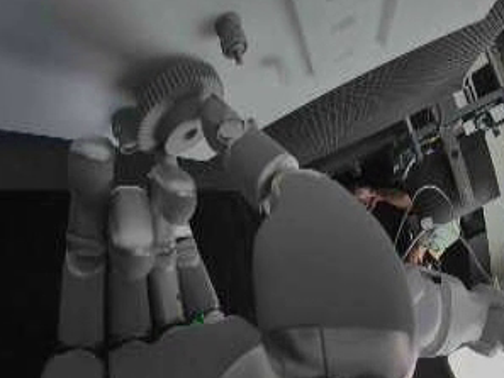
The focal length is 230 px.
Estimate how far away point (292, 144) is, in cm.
40.4
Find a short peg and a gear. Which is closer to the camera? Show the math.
Short peg: pixel (231, 36), depth: about 10.1 cm
Gear: pixel (170, 102), depth: about 12.4 cm
Compare the depths: 10.1 < 12.4
Closer: short peg
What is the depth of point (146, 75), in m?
0.124
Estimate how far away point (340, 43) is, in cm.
13.6
